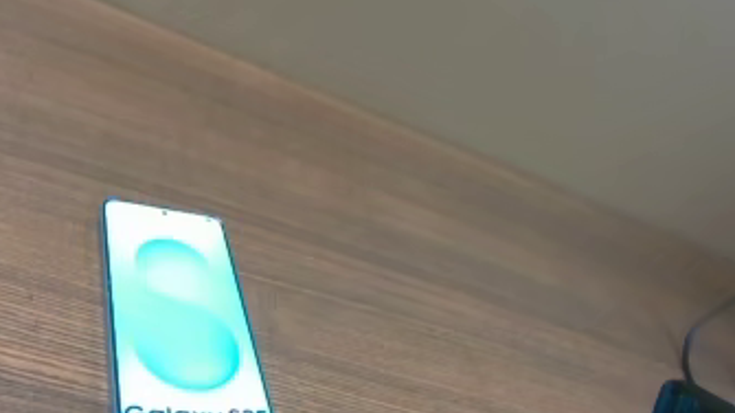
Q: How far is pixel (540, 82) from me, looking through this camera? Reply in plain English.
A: Around 67.6 cm.
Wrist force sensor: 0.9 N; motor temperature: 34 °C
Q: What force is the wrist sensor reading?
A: The wrist force sensor reads 0.9 N.
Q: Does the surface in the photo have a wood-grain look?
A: Yes, the surface has a brown wood-grain look.
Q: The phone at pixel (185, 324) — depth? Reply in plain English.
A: Somewhere near 33.4 cm.
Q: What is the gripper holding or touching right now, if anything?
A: The gripper doesn't appear to be holding or touching anything in view.
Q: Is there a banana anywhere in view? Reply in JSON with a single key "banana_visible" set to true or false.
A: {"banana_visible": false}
